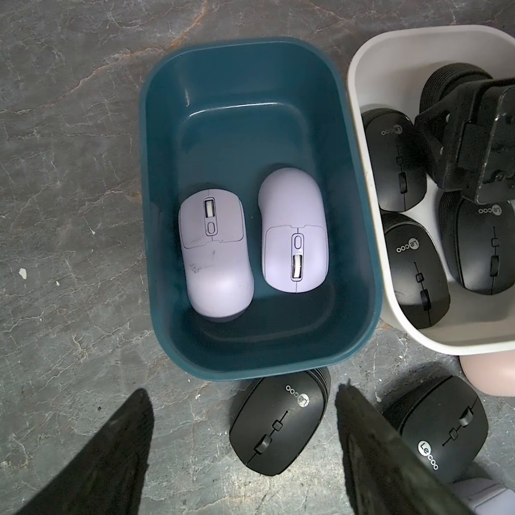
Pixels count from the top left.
Please estimate how far the teal box @ 244,108 lies ahead of the gripper tips along its pointing axis. Roughly 25.9 cm ahead of the tips.
how about the teal box @ 244,108, up or down from the gripper axis in the gripper cam? Go up to aim at the teal box @ 244,108.
